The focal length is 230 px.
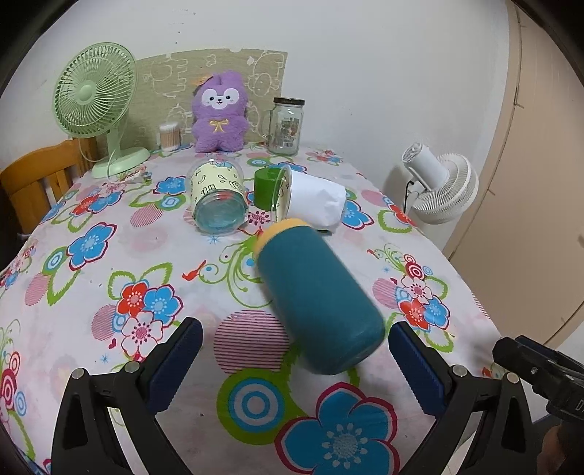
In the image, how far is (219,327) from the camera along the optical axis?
165 millimetres

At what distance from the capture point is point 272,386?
5.36 inches

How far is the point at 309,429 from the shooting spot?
0.11 m

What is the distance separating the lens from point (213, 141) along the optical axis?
18.07 inches

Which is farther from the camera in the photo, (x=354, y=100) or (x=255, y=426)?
(x=354, y=100)

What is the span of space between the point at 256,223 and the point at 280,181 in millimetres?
61

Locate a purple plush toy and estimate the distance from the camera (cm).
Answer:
(218, 113), 42.7 cm

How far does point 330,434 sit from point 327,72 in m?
0.75

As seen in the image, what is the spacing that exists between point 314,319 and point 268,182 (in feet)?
0.67

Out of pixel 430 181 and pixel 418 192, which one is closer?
pixel 430 181

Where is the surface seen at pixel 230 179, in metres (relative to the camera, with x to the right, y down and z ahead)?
(-0.068, -0.081, 0.227)

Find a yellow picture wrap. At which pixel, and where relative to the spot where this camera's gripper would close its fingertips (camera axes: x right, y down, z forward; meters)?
(217,178), offset (-0.080, -0.115, 0.087)

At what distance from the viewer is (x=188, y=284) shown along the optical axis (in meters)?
0.19

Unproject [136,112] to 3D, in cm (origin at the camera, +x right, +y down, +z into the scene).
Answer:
(-43.9, -39.7, 41.3)

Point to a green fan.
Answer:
[96, 98]

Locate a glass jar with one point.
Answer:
[285,126]

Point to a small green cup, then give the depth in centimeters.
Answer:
(266, 187), 28.1 centimeters

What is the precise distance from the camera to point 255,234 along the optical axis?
10.15 inches

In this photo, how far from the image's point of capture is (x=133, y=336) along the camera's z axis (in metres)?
0.14

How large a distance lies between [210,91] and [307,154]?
302 millimetres

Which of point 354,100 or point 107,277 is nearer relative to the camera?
point 107,277

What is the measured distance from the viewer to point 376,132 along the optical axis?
2.117 ft

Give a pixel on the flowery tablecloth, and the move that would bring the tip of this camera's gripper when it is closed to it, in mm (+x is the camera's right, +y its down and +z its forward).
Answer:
(110, 263), offset (-207, -26, 60)
